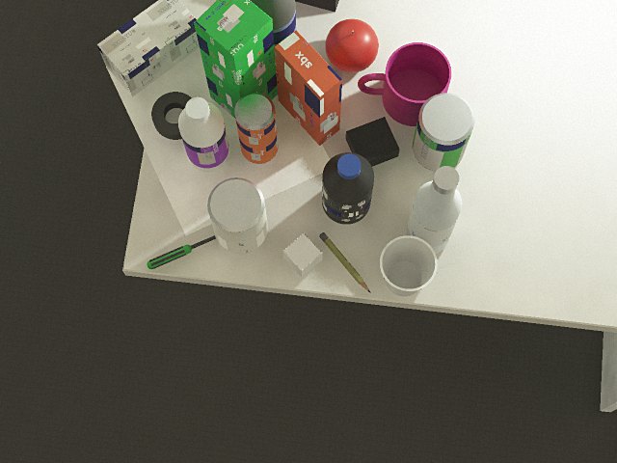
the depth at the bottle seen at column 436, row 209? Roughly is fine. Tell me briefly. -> About 1.3 metres.
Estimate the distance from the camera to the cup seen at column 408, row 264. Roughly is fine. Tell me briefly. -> Close to 1.5 metres.
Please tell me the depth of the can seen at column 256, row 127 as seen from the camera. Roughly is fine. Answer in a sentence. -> I'd say 1.4 metres.
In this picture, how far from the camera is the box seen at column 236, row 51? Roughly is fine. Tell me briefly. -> Looks like 1.3 metres.
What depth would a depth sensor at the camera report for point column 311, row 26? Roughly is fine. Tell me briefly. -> Close to 1.6 metres.
